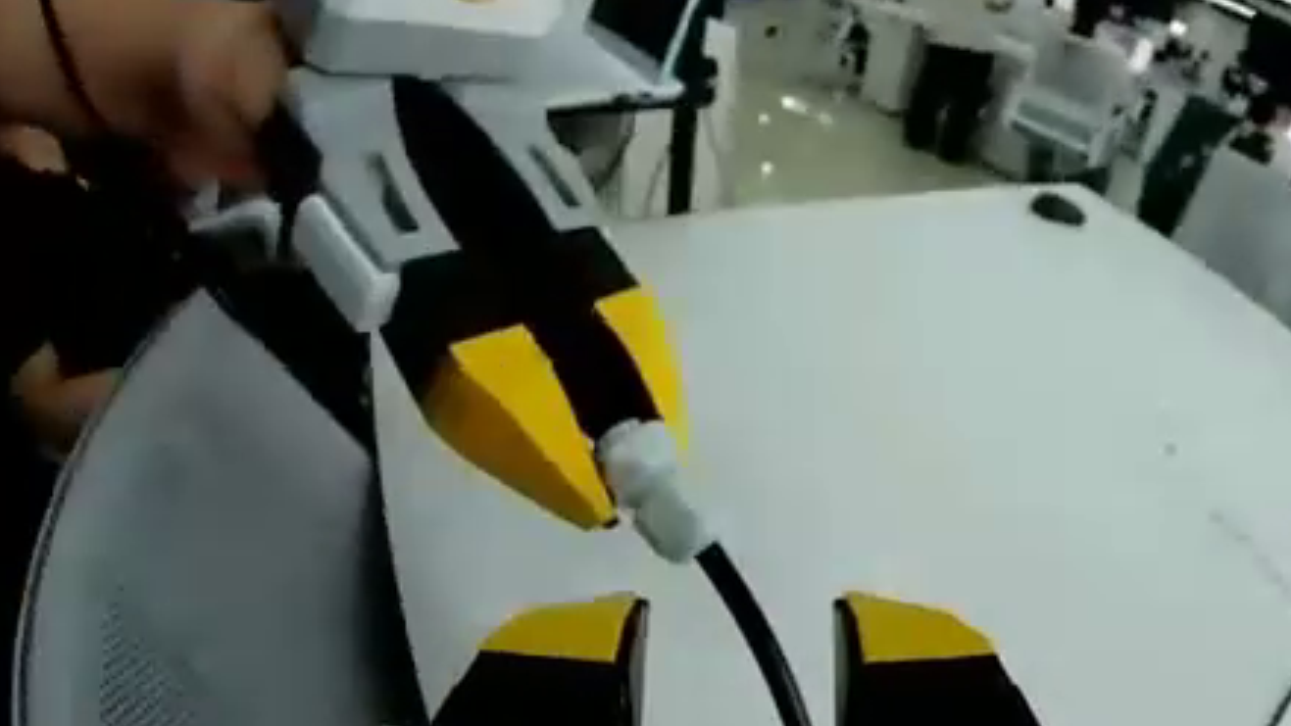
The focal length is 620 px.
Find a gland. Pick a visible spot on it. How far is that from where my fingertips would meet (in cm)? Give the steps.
Where the fingertips would meet: pixel (734, 581), depth ≈ 12.5 cm
Gland: pixel (645, 486), depth ≈ 13.0 cm
Forward = object depth − fingertip depth = 13.0 − 12.5 = 0.5 cm
Right of the fingertips ≈ -1.9 cm
Down from the fingertips ≈ -2.1 cm
Total distance = √(forward² + right² + down²) = √(0.5² + (-1.9)² + (-2.1)²) = 2.9 cm
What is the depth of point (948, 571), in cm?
34.2
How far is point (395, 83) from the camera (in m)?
0.150
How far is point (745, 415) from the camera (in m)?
0.443
